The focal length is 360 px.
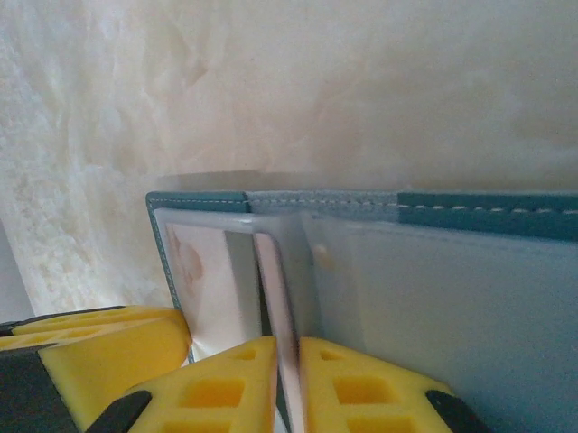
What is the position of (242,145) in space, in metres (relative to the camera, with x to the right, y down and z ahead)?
(-0.013, -0.021, 0.100)

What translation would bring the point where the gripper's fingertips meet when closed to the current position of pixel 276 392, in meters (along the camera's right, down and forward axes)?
(-0.004, 0.015, 0.009)

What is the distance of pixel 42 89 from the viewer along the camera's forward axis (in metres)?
0.203

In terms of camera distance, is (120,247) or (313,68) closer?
(313,68)

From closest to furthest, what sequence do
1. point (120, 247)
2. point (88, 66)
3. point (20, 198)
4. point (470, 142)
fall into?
point (470, 142)
point (88, 66)
point (120, 247)
point (20, 198)

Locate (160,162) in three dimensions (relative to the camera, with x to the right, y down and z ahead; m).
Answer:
(-0.049, -0.022, 0.134)

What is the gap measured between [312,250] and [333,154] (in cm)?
2.2

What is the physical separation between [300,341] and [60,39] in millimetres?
180

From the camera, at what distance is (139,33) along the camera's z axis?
0.393ft

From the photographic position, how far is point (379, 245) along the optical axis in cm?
6.7

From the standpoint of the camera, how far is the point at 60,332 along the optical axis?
11.9 centimetres

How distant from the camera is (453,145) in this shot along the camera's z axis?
0.205 ft

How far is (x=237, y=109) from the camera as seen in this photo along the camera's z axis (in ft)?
0.319

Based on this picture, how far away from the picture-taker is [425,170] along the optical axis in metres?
0.067

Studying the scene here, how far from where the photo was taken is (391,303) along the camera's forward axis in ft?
0.224

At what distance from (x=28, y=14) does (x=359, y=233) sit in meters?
0.221

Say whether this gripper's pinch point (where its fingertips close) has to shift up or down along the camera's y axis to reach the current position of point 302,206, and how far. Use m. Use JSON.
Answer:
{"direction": "up", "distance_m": 0.039}

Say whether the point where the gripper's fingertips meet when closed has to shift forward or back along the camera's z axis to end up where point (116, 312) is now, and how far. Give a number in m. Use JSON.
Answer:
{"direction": "forward", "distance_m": 0.047}

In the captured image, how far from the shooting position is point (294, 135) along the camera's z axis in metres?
0.086

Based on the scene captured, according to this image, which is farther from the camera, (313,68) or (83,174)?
(83,174)

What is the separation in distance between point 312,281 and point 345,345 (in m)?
0.016

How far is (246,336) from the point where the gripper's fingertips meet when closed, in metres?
0.018

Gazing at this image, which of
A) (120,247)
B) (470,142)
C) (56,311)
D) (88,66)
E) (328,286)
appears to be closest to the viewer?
(470,142)

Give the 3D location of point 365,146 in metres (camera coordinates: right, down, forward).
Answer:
(0.016, -0.015, 0.074)

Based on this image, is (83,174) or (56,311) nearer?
(83,174)

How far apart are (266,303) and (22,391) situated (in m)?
0.067
